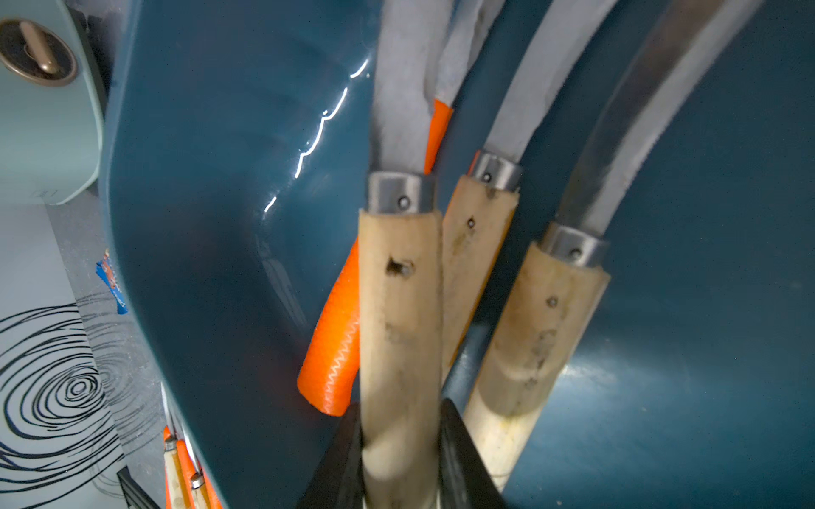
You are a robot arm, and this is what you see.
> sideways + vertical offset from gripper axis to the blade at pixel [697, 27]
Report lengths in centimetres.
right 6.6 cm, up 10.2 cm
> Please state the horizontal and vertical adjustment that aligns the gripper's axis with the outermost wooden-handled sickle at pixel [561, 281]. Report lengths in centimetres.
right 4.4 cm, up 4.6 cm
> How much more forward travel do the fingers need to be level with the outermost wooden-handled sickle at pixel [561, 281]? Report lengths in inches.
0.2 in
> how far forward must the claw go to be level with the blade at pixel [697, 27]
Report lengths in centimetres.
1.6 cm
